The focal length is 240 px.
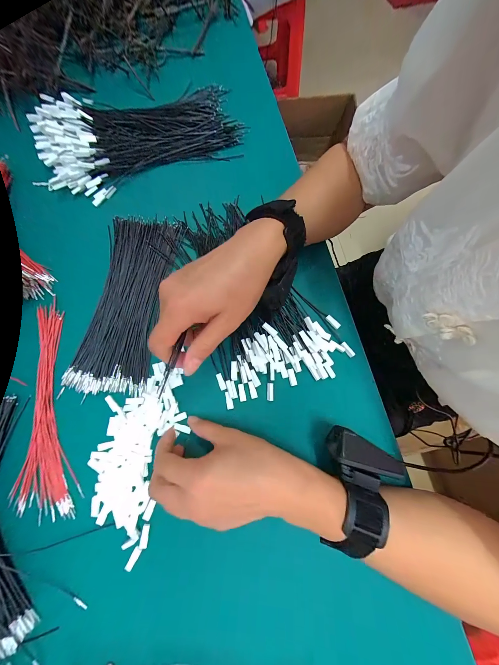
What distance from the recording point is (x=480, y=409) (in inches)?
8.32

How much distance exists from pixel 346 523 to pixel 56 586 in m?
0.285

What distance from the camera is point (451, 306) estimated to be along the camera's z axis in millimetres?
195

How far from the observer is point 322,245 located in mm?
302

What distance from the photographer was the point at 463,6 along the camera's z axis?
0.133 metres

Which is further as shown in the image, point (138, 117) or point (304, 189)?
point (138, 117)

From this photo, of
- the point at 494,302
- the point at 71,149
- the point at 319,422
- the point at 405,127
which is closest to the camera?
the point at 494,302

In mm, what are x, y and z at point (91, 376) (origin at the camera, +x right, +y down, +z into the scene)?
(-178, 49, 269)

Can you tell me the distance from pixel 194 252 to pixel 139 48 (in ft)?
1.137

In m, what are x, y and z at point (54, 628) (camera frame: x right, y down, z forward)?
(-0.186, 0.281, 0.227)

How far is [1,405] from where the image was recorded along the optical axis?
0.262 m

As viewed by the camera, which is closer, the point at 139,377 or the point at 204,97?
the point at 139,377

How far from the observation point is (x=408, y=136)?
19.2 cm

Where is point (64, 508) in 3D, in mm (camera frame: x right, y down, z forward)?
(-192, 183, 247)

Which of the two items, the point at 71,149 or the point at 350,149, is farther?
the point at 71,149

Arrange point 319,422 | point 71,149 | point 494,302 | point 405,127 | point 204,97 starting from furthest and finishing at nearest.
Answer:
point 204,97 > point 71,149 > point 319,422 > point 405,127 > point 494,302

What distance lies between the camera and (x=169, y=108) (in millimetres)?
349

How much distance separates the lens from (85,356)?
0.276 meters

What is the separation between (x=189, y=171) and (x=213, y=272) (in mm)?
265

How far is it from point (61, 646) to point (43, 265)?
40.1 centimetres

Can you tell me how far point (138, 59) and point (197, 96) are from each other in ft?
0.418

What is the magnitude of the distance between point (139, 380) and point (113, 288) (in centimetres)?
12.0

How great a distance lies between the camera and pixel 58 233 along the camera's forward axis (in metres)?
0.326
